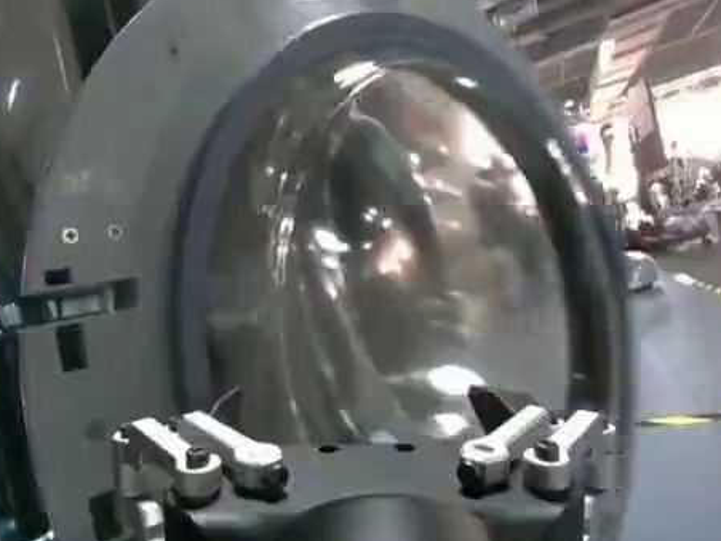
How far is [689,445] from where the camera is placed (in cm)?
139.5

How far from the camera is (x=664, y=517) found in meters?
1.098

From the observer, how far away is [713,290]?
140.94 inches

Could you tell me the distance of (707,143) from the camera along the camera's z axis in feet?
22.123

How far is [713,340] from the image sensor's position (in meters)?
2.378

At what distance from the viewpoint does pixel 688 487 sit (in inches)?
47.15

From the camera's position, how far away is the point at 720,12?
692.1cm

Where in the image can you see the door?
(366, 247)

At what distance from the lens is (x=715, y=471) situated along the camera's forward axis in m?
1.235
